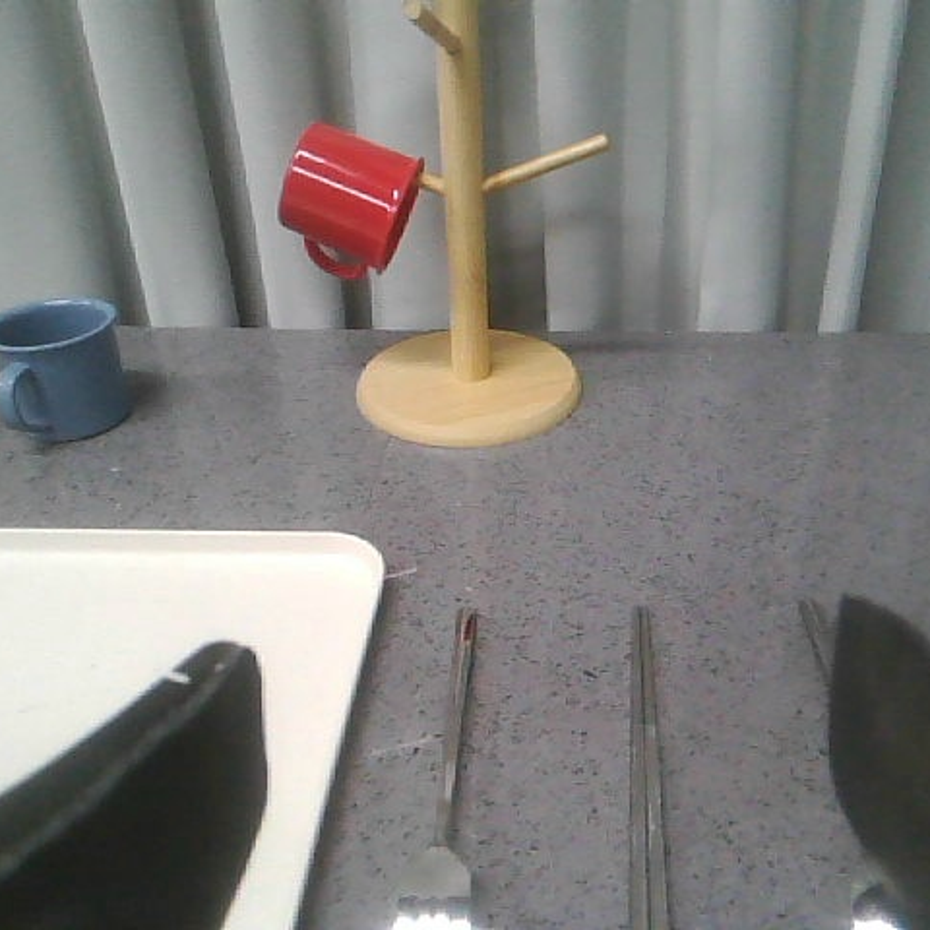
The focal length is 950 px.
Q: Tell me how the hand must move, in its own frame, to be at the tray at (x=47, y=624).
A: left: 23.2 centimetres; down: 16.5 centimetres; forward: 29.0 centimetres
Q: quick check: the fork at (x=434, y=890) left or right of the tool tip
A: left
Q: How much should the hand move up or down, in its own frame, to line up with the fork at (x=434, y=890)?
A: down: 19.1 centimetres
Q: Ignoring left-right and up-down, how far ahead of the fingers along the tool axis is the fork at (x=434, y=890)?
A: 15.9 centimetres
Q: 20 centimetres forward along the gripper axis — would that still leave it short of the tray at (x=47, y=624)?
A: yes
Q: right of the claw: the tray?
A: no
